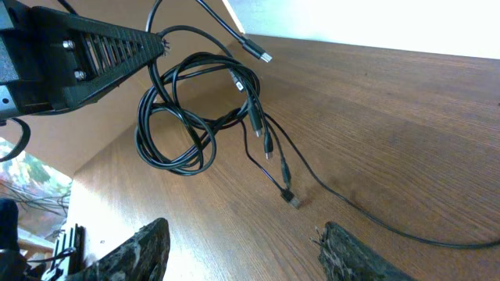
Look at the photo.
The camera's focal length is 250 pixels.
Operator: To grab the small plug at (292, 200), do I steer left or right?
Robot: right
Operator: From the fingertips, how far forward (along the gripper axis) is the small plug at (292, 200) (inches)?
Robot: 9.0
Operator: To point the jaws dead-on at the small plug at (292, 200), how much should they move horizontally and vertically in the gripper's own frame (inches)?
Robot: 2.5 right and 6.4 down
